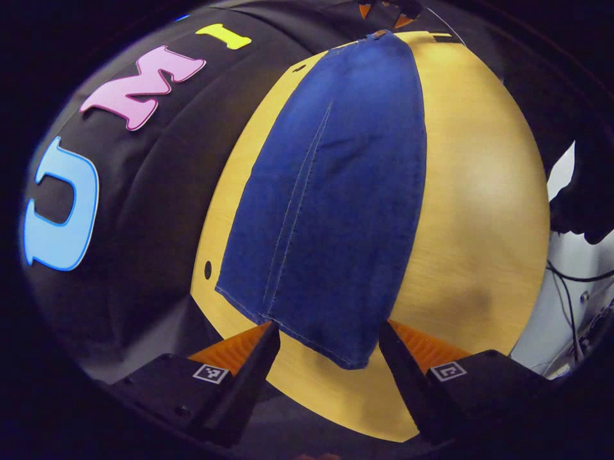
distance camera the jeans at <334, 191>
I need it in m. Number only.
Answer: 0.254
Compute the depth of pixel <250, 213> in camera coordinates. I need it in m. Number only.
Answer: 0.379
Less than 0.08 metres from the camera: is that where the counter at <481, 210> is? Write 1 for yes and 0 for no.
Answer: 0
